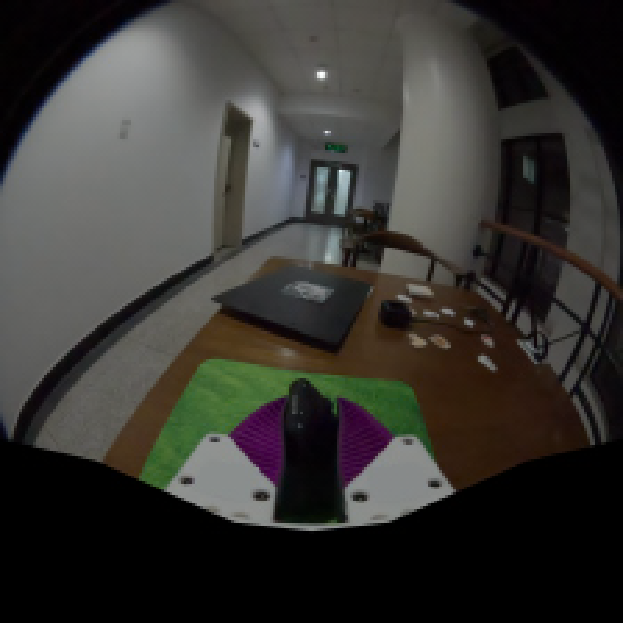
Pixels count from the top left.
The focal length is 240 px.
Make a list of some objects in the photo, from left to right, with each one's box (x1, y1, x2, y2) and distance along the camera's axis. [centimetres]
- green mat: [139, 359, 434, 490]; 23.4 cm
- black laptop: [214, 267, 373, 350]; 42.4 cm
- purple ribbed disc: [231, 398, 286, 484]; 9.6 cm
- glass double door: [306, 161, 356, 225]; 619.5 cm
- purple ribbed disc: [337, 398, 392, 487]; 9.8 cm
- wooden chair: [342, 231, 473, 289]; 126.6 cm
- black power adapter: [378, 300, 412, 328]; 40.4 cm

